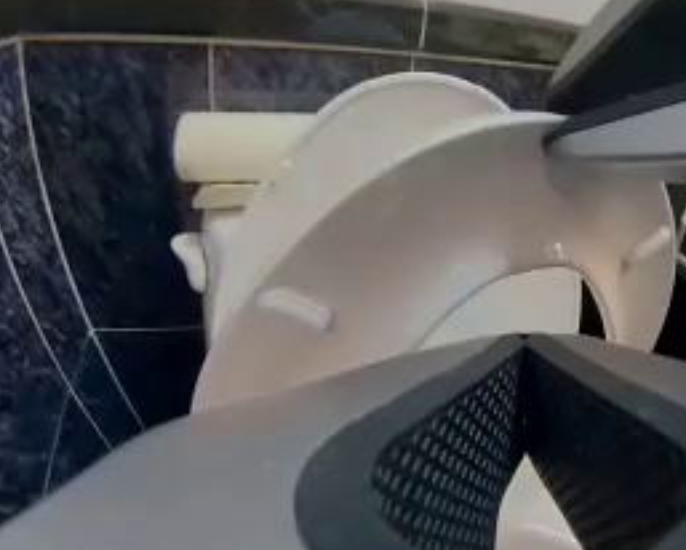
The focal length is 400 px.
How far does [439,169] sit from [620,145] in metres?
0.066

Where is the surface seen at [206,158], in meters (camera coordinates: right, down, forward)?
(-0.141, -0.108, 0.421)

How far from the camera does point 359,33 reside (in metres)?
0.417

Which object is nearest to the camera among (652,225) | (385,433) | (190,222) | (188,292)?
(385,433)

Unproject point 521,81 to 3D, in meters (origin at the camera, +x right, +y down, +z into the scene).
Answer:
(0.229, -0.257, 0.465)

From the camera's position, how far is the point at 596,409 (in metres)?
0.078

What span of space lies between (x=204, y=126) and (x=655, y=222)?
1.360ft

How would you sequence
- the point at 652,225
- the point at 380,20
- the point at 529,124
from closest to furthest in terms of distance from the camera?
the point at 529,124
the point at 652,225
the point at 380,20

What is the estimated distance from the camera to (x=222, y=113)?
439 mm

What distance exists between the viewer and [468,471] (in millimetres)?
98

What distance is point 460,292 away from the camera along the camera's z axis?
0.584 ft

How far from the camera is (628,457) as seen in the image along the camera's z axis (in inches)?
2.75

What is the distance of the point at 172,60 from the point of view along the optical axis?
428 millimetres

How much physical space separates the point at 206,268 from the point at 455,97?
28.5 centimetres

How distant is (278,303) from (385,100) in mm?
192

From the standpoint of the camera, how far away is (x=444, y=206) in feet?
0.510

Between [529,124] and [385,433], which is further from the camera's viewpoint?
[529,124]

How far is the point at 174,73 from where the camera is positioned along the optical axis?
438 mm

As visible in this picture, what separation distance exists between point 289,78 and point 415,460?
0.453 meters

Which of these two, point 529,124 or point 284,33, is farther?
point 284,33

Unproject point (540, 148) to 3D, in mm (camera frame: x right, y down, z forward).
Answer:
(76, -48, 142)

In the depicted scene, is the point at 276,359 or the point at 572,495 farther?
the point at 276,359

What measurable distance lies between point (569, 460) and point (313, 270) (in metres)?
0.110
